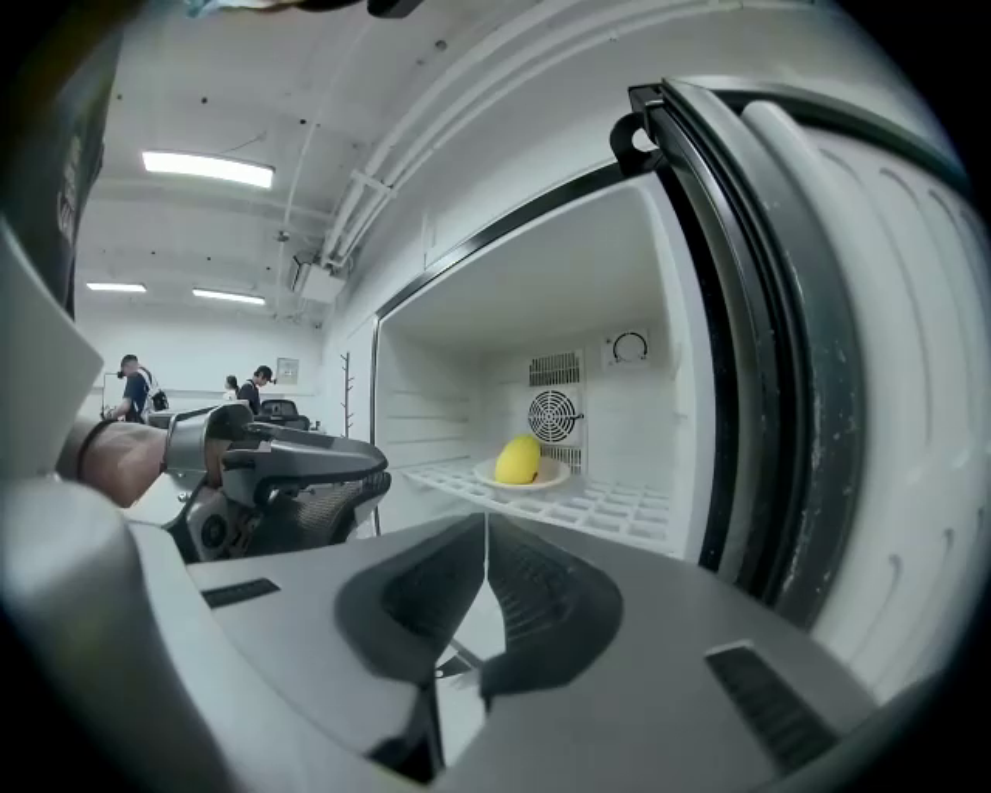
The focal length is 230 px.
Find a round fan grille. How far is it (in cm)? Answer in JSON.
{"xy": [548, 417], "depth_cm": 36.2}
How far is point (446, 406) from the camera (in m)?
0.429
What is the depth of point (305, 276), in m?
2.504
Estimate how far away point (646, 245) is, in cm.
14.8
